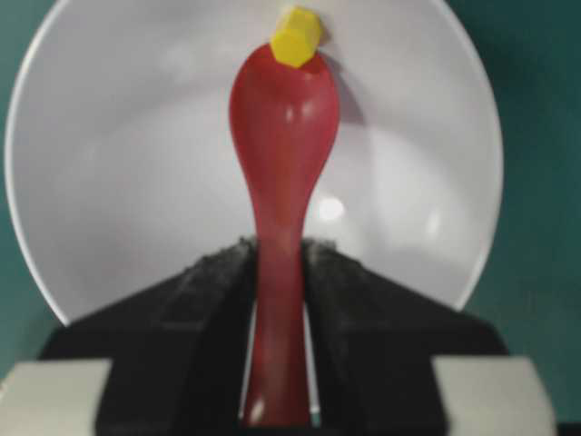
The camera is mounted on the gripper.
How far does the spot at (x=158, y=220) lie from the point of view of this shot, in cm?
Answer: About 22.5 cm.
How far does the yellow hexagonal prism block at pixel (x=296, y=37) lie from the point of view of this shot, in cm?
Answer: About 18.1 cm.
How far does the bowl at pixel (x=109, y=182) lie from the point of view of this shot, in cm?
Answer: About 21.4 cm.
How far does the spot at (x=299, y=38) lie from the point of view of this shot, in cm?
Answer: About 18.1 cm.
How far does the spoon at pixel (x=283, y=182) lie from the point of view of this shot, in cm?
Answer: About 17.2 cm.
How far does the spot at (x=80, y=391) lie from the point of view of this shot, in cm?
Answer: About 7.2 cm.
